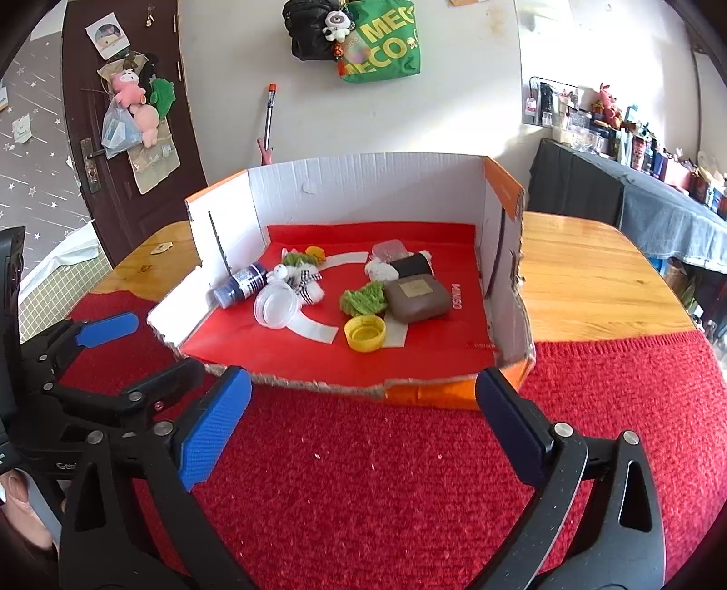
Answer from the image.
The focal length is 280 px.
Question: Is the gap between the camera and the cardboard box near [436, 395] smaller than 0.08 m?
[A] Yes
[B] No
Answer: B

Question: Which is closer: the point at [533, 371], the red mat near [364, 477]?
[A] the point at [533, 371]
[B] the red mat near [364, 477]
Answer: B

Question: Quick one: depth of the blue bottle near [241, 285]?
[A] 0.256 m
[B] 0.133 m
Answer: A

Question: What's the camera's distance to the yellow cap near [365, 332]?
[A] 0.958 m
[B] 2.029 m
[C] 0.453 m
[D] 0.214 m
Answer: D

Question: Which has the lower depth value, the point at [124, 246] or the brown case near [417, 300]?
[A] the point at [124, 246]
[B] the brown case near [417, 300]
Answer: B

